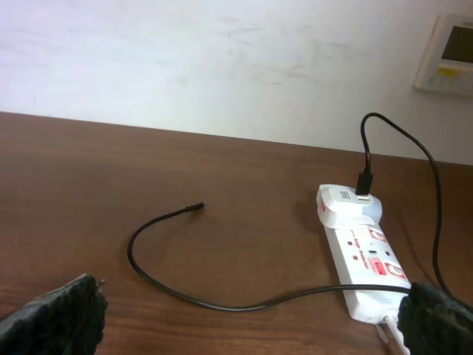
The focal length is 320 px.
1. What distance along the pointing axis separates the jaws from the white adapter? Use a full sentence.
Depth-wise, along the approach, the white adapter lies in front of the fingers by 23.9 centimeters.
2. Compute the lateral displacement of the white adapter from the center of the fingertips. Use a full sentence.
The lateral offset of the white adapter from the gripper fingertips is 10.4 centimeters right.
